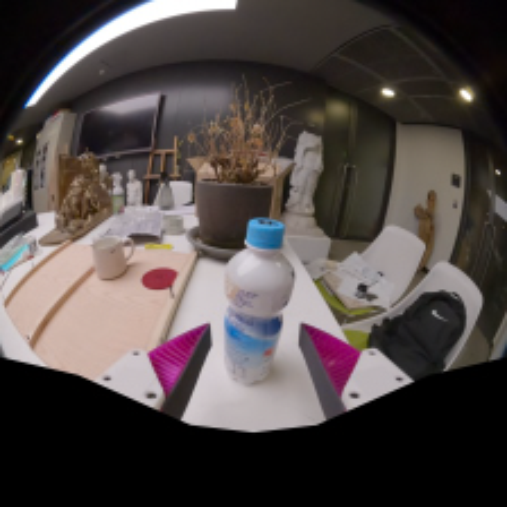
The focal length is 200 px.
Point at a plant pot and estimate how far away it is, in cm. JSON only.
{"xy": [225, 209], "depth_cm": 48.9}
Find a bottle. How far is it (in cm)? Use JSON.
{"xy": [259, 279], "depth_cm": 15.7}
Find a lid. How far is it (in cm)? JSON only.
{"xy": [263, 234], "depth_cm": 15.3}
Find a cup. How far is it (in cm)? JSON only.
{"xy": [109, 259], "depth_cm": 35.7}
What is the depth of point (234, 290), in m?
0.166
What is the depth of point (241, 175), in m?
0.513
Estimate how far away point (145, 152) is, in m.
2.120
